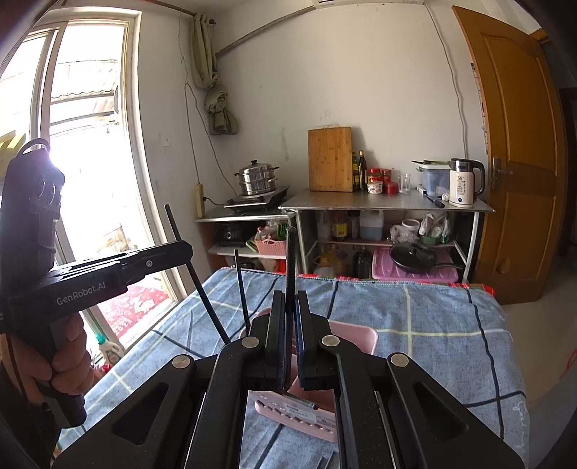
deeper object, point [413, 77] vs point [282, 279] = point [413, 77]
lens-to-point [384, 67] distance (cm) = 102.1
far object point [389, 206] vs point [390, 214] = point [390, 214]
